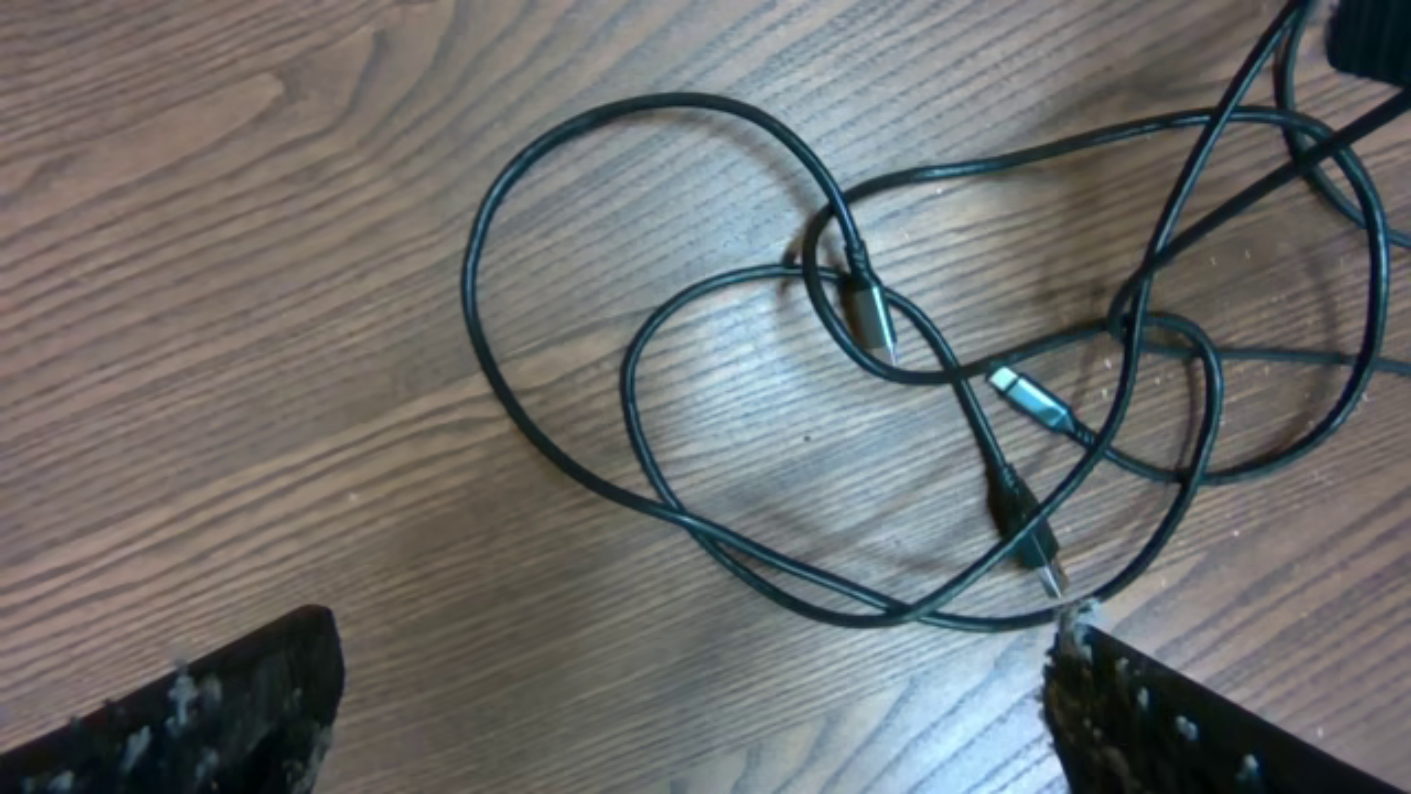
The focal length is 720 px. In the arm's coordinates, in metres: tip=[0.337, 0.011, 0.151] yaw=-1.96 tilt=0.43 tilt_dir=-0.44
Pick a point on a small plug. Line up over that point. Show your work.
Small plug: at (865, 298)
Spot straight below the gripper: (694, 484)
Offset right in the image ≈ 0.056 m
Offset up in the image ≈ 0.065 m
Image right, in the arm's axes = (cos(yaw), sin(yaw)) = (cos(-1.96), sin(-1.96)) = (-0.379, -0.925)
Image up, in the arm's axes = (-sin(yaw), cos(yaw)) = (0.925, -0.379)
Move = offset right · image right + offset up · image up = 0.056 · (-0.379, -0.925) + 0.065 · (0.925, -0.379) = (0.039, -0.076) m
New position = tip + move = (0.337, 0.011) + (0.039, -0.076) = (0.376, -0.065) m
Length of the move = √(0.039² + (-0.076)²) = 0.085 m
Lined up to begin with (within 0.02 m)? 0.085 ≥ 0.02, so no
